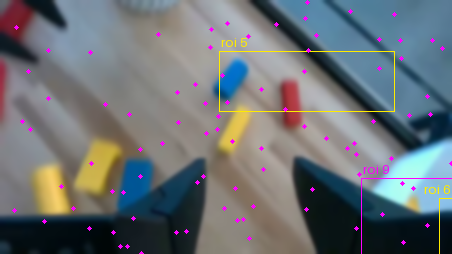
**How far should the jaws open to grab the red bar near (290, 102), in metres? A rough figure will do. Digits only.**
0.03

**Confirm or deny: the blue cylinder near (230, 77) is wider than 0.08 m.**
nope

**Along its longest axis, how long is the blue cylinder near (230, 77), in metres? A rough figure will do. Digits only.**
0.07

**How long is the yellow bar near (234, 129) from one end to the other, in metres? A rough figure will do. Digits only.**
0.08

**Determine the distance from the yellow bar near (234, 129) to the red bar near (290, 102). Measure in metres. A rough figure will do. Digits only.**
0.11

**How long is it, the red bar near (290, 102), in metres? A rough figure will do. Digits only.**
0.08

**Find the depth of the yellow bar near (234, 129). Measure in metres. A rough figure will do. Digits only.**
0.34

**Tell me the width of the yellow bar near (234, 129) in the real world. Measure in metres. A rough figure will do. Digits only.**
0.03

